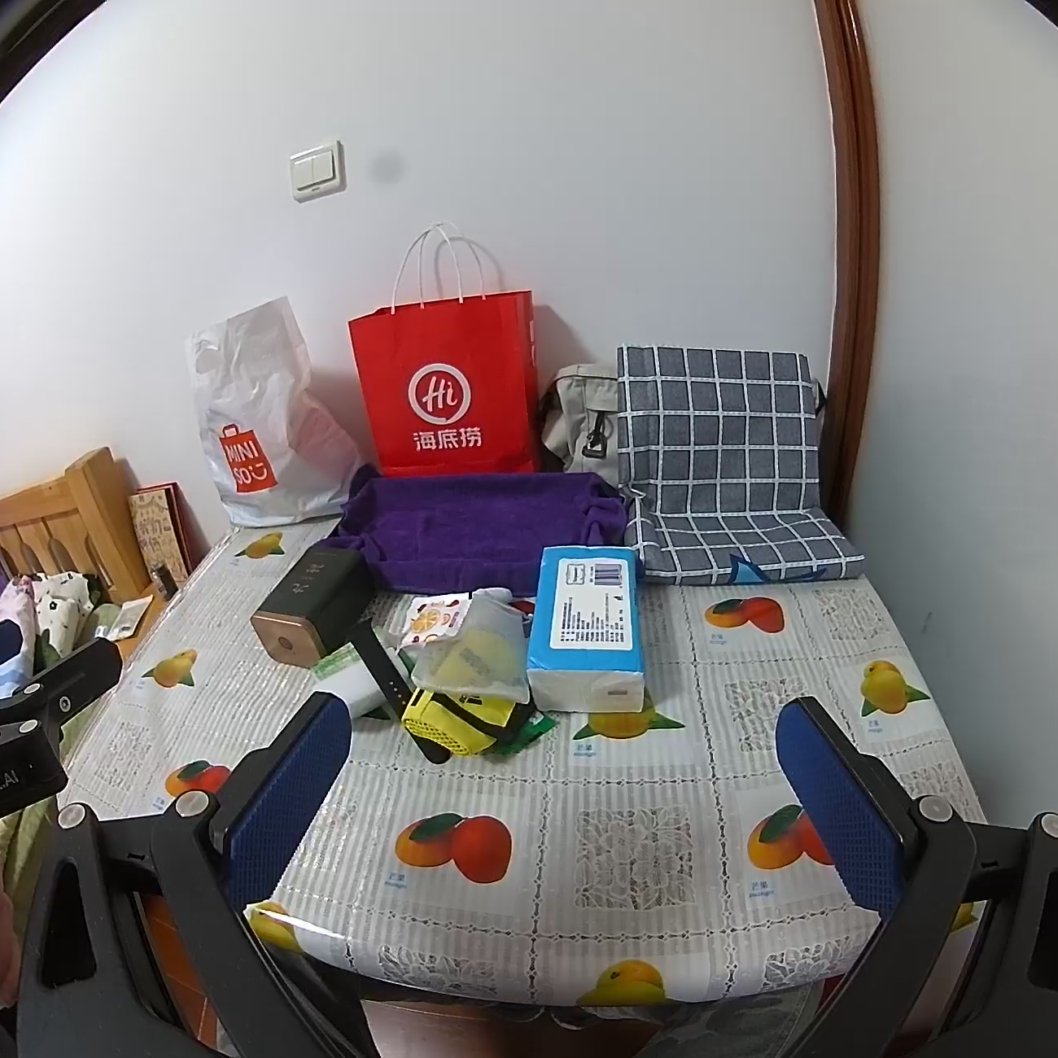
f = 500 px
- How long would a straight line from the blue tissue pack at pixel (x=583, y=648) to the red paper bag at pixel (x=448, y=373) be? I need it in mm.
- About 412 millimeters, straight-line.
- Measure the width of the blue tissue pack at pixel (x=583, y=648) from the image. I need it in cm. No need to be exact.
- 9 centimeters
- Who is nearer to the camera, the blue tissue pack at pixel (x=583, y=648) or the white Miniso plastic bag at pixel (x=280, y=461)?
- Looks like the blue tissue pack.
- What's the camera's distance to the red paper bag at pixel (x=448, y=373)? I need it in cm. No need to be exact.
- It's roughly 60 centimeters from the lens.
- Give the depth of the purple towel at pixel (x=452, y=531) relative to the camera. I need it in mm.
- That's 626 millimeters.
